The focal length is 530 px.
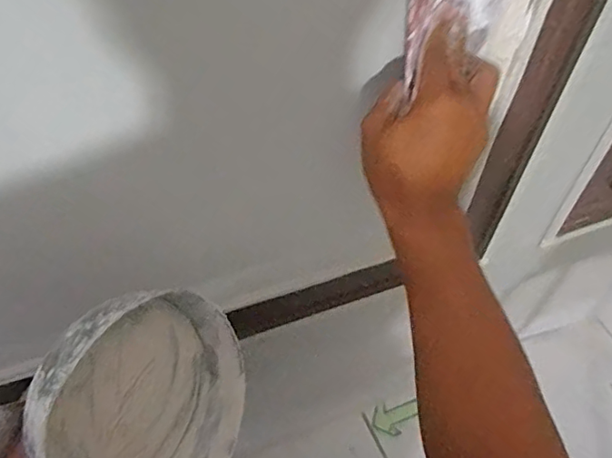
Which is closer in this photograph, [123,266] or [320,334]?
[123,266]

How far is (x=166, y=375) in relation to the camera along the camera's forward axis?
439mm

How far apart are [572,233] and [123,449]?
716mm

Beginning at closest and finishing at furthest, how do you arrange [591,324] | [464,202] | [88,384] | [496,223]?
[88,384]
[464,202]
[496,223]
[591,324]

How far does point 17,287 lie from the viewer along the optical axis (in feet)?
1.46

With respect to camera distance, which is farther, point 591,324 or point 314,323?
point 591,324

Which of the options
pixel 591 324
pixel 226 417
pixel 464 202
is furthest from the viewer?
pixel 591 324

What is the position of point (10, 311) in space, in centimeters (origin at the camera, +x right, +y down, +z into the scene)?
(-25.6, 7.2, 45.6)

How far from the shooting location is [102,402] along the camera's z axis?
387 mm

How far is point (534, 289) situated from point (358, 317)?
1.067 feet

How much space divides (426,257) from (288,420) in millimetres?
651

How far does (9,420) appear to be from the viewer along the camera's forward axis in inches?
13.46

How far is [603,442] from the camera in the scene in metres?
1.11

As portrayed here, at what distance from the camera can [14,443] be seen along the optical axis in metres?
0.34

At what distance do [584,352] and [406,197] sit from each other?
1017mm

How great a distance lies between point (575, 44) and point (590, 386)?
90.4 cm

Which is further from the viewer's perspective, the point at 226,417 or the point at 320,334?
the point at 320,334

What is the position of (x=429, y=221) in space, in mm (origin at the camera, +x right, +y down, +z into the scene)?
(90, -5, 390)

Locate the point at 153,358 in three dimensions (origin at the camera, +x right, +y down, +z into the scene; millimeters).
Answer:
(-122, 105, 423)

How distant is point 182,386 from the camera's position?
1.495 ft

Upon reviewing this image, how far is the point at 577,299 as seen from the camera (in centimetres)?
113.3

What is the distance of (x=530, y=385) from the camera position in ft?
1.20

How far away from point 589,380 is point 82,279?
1.12 metres
